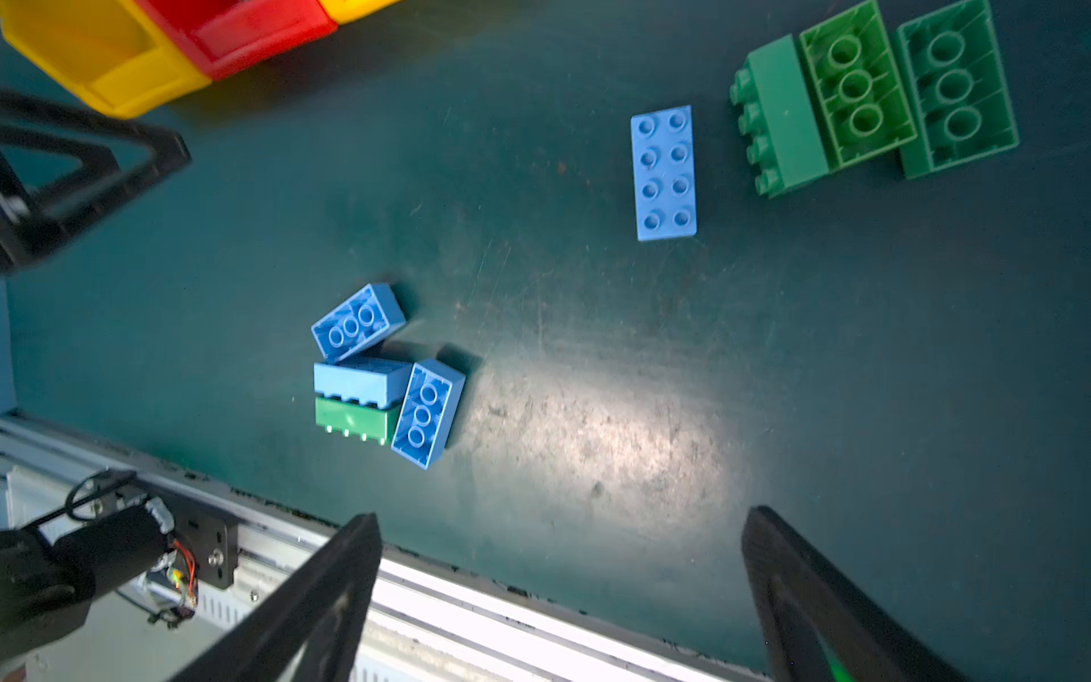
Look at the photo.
If the robot exchanged the positions of the lone blue brick seen at (663, 171) and the green brick seen at (348, 416), would the lone blue brick seen at (663, 171) appear on the left or right of the green brick seen at (348, 416)?
Left.
For a viewer looking at a mirror reflection of this photo, which item sits on the left-hand side, the green brick seen at (348, 416) or the lone blue brick seen at (663, 171)?
The lone blue brick.
